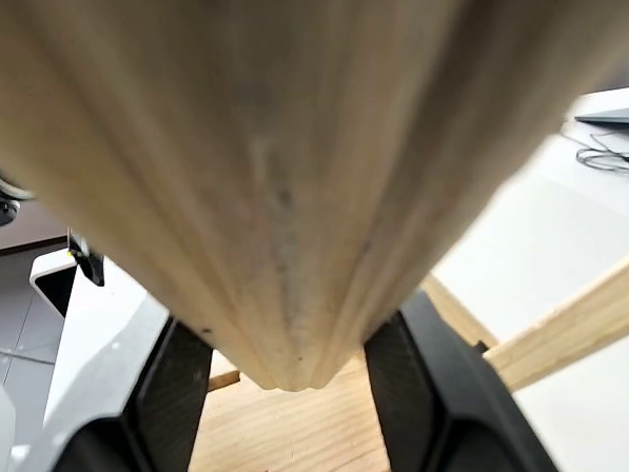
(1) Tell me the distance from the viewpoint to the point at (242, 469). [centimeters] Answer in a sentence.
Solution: The camera is separated from the point at (242, 469) by 21.9 centimeters.
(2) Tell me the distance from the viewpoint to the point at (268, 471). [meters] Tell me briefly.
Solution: The point at (268, 471) sits 0.219 meters from the camera.
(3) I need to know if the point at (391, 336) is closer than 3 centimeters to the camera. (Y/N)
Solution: N
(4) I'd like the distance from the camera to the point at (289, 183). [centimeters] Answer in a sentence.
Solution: Looking through the camera, the point at (289, 183) is about 3.8 centimeters away.
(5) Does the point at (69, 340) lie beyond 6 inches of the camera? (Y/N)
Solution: Y
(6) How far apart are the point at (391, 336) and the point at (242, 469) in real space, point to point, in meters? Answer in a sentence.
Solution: The segment joining the point at (391, 336) and the point at (242, 469) has a length of 0.221 meters.
